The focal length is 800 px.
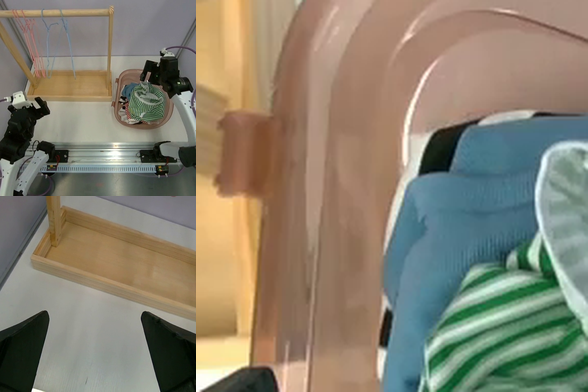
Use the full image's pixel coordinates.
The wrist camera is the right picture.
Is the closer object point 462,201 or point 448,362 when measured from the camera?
point 448,362

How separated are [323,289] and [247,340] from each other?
0.074 meters

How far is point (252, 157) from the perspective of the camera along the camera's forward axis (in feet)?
1.164

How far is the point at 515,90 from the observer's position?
1.361ft

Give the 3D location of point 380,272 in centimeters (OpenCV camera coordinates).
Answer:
(-0.5, 3.8, 40.1)

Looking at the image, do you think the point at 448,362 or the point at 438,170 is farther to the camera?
the point at 438,170

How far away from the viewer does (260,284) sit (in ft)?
1.185

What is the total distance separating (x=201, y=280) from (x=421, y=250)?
0.710 ft

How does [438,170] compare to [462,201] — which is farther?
[438,170]

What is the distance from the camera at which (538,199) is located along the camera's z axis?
252mm

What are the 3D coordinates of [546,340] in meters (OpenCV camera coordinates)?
(0.049, 0.046, 0.250)

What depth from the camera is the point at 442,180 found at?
33.0 centimetres

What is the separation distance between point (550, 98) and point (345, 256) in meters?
0.131

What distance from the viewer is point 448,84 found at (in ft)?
1.377

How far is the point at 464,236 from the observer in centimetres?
30.5

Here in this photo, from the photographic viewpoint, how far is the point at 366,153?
391mm

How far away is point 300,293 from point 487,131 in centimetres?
11.0
